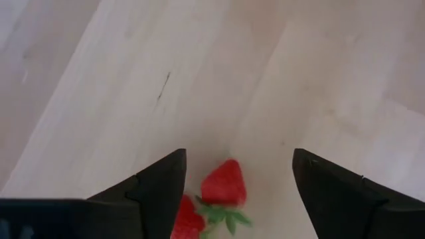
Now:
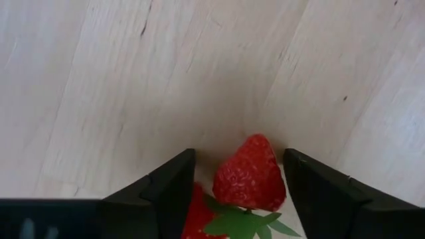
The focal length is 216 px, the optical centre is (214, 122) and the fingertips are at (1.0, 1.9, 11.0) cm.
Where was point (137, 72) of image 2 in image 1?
[154, 121]
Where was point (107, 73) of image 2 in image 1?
[133, 122]
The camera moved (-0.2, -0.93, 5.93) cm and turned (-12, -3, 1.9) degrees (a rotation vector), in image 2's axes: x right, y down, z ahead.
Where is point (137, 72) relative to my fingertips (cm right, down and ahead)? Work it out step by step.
In image 1: (154, 121)
Lens distortion: small
Without the rotation = (154, 121) rotated by (12, 3, -1.9) degrees = (164, 77)
Shift in x = 164 - 137 = 27 px
Pixels from centre = 164 - 214 = -50 px
Depth = (focal length · move right - pixels from centre · move ahead) / shift = (216 · (-0.2) - (-50) · 5.93) / 27 = (-43.2 - (-296.5)) / 27 = 253.3 / 27 = 9.4 cm
Right of the camera = (x - centre x) · depth / focal length = (137 - 214) · 9.4 / 216 = -3.4 cm
Down from the camera = (y - centre y) · depth / focal length = (72 - 122) · 9.4 / 216 = -2.2 cm
From the fingertips = (right, down, depth) - fingertips = (-3.4, -2.2, 9.4) - (1.0, 1.9, 11.0) = (-4.4, -4.1, -1.6) cm
Would closing now pinch that exact spot? no
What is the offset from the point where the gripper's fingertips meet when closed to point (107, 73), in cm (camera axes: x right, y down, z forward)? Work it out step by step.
In image 1: (133, 122)
Lens distortion: small
Without the rotation = (133, 122) rotated by (12, 3, -1.9) degrees = (143, 79)
Shift in x = 143 - 107 = 36 px
Pixels from centre = 143 - 214 = -71 px
Depth = (focal length · move right - pixels from centre · move ahead) / shift = (216 · (-0.2) - (-71) · 5.93) / 36 = (-43.2 - (-421.03)) / 36 = 377.83 / 36 = 10.5 cm
Right of the camera = (x - centre x) · depth / focal length = (107 - 214) · 10.5 / 216 = -5.2 cm
Down from the camera = (y - centre y) · depth / focal length = (73 - 122) · 10.5 / 216 = -2.4 cm
From the fingertips = (right, down, depth) - fingertips = (-5.2, -2.4, 10.5) - (1.0, 1.9, 11.0) = (-6.2, -4.3, -0.5) cm
Would closing now pinch that exact spot? no
